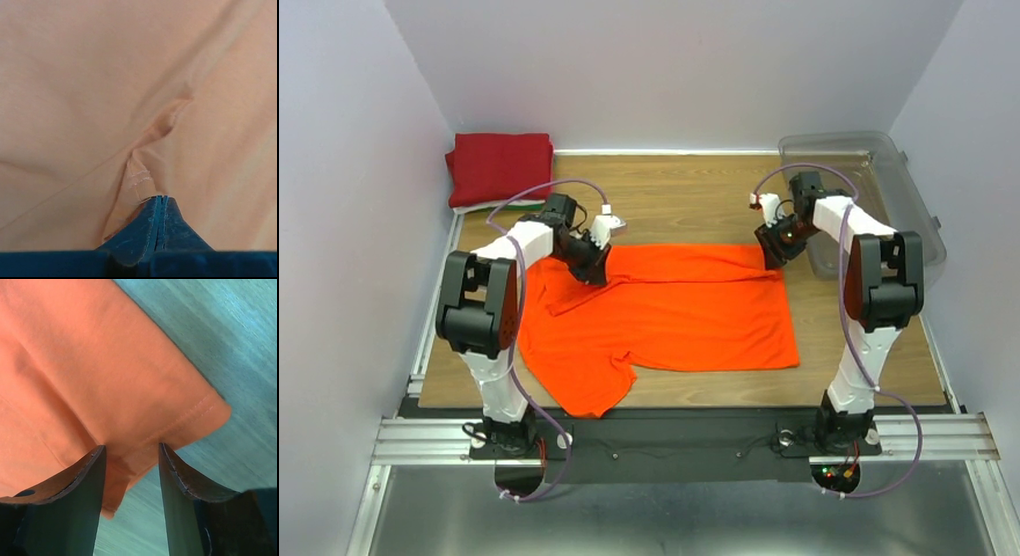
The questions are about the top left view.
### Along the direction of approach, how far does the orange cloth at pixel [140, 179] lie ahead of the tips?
18mm

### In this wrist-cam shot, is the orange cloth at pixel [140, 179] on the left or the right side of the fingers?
left

